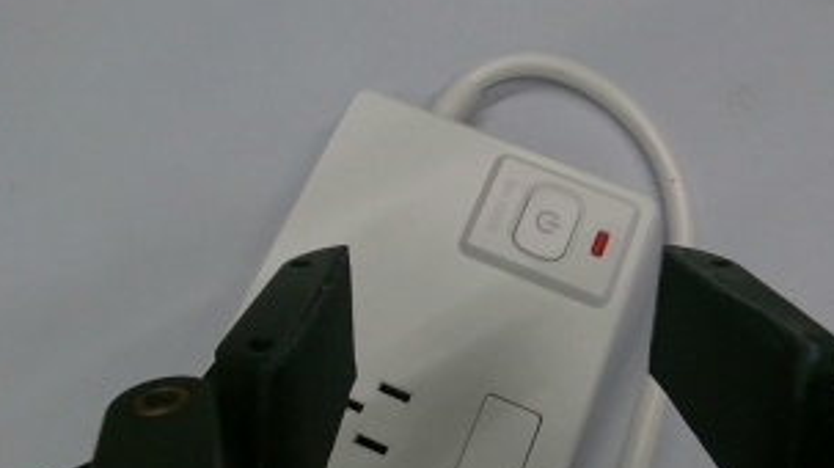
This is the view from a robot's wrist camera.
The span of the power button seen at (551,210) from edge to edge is 1.2 cm.
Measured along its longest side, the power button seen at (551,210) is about 1.8 cm.
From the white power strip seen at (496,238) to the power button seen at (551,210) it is 1.5 cm.
